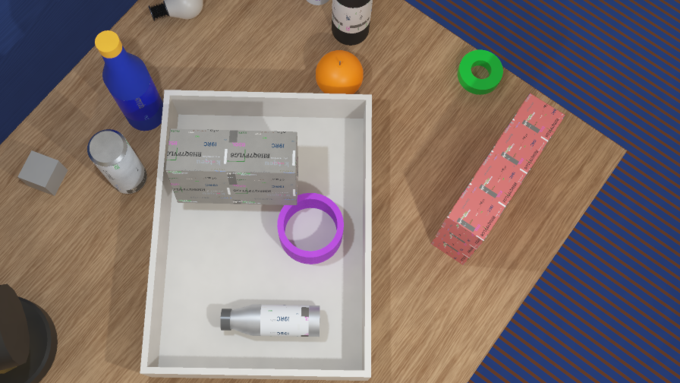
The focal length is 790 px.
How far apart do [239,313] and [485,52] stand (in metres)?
0.551

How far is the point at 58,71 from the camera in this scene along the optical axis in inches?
60.98

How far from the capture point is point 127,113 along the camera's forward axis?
114.1 cm

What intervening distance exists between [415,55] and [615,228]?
3.749ft

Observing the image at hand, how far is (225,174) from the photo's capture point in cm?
103.2

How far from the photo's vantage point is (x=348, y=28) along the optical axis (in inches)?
47.23

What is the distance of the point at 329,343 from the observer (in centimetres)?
111.2

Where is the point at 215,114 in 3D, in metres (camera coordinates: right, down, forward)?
(-0.189, -0.118, 1.204)

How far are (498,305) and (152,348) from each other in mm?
489

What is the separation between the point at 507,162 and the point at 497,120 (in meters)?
0.198

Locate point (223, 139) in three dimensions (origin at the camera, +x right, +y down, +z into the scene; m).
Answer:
(-0.154, -0.069, 1.045)

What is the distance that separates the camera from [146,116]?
3.790 feet

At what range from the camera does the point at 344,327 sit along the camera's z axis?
3.671 ft

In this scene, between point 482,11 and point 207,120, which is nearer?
point 207,120

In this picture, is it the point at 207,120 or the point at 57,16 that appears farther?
the point at 57,16

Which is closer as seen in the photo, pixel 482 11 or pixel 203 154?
pixel 203 154

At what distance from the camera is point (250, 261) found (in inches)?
45.02

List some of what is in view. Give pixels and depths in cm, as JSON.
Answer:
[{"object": "box", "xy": [233, 166], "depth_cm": 102.8}, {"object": "bottle", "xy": [272, 320], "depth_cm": 107.7}, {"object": "can", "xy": [117, 161], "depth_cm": 104.8}]
